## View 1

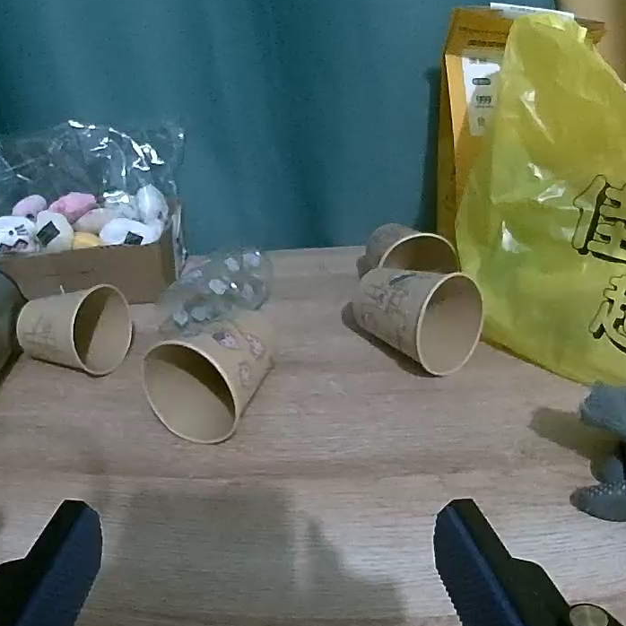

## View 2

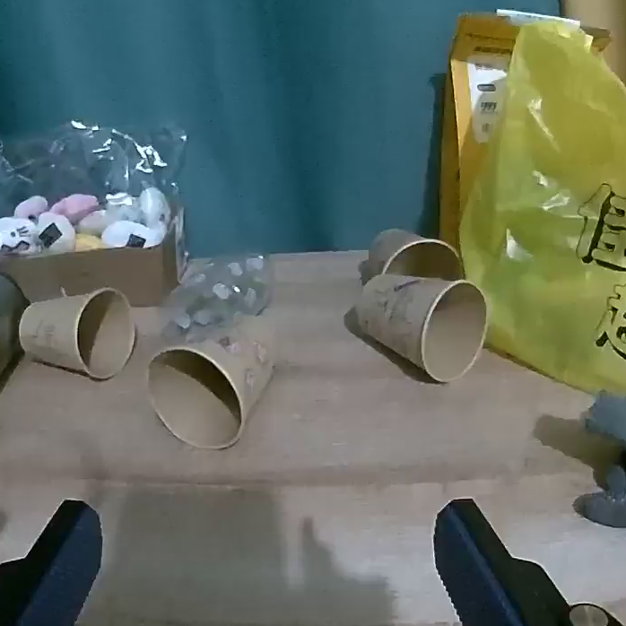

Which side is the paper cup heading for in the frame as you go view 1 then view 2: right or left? right
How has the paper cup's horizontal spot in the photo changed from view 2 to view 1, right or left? left
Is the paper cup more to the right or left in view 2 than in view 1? right
